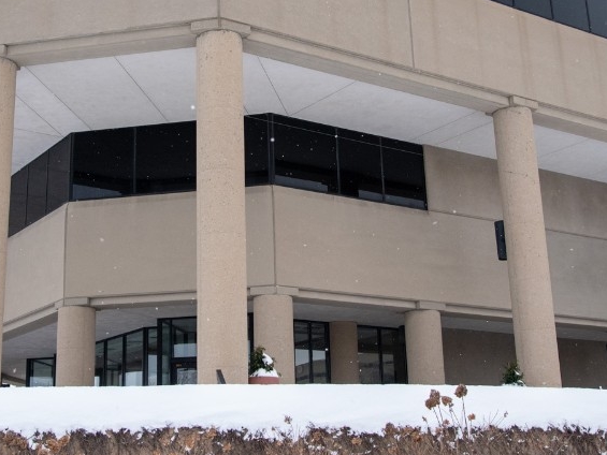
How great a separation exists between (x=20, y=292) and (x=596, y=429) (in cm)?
1488

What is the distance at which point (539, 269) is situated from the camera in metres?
21.2

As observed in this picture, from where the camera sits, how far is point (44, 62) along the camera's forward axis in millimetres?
18940

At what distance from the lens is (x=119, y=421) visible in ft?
37.4

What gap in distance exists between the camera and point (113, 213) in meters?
22.2

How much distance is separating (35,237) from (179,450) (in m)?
14.5

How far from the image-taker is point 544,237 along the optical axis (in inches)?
847

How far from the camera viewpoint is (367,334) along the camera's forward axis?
83.8 ft

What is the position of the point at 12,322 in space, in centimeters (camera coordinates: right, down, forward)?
(-731, 239, 2426)

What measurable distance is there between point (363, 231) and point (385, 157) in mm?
2445

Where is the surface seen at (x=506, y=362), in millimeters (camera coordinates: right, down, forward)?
(5715, 3781, 28534)

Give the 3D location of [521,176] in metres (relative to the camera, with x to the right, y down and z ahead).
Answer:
(4.73, -1.13, 21.61)

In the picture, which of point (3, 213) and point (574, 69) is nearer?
point (3, 213)

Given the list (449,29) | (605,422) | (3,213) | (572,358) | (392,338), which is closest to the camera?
(605,422)

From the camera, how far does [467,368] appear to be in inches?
1096

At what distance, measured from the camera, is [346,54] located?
19.5 m

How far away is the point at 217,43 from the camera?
17483 mm

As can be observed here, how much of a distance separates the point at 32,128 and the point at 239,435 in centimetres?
1362

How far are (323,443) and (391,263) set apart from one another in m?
12.6

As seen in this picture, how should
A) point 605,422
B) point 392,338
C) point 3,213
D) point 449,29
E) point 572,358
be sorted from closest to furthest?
point 605,422 < point 3,213 < point 449,29 < point 392,338 < point 572,358

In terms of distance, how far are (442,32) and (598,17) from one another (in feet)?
18.8

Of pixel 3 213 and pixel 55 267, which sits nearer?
pixel 3 213
